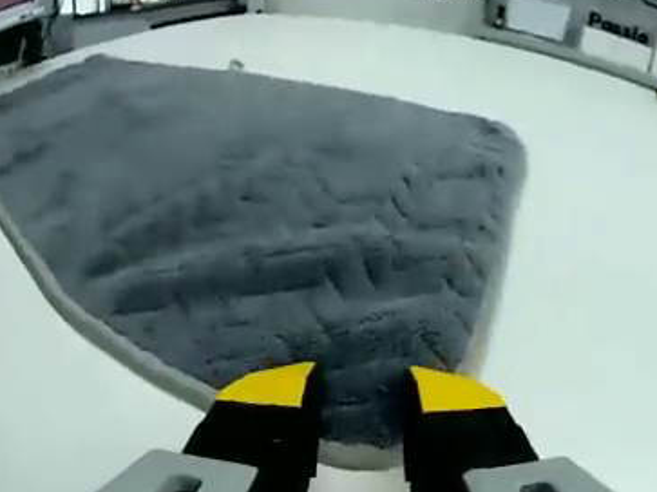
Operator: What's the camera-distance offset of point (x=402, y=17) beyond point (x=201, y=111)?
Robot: About 2.108 m further away.
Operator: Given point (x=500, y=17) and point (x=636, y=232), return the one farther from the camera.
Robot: Probably point (x=500, y=17).
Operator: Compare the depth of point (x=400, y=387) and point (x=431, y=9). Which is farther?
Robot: Looks like point (x=431, y=9).
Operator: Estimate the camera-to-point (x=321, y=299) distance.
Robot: 0.154 m.
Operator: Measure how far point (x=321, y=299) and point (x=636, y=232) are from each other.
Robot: It comes to 0.212 m.
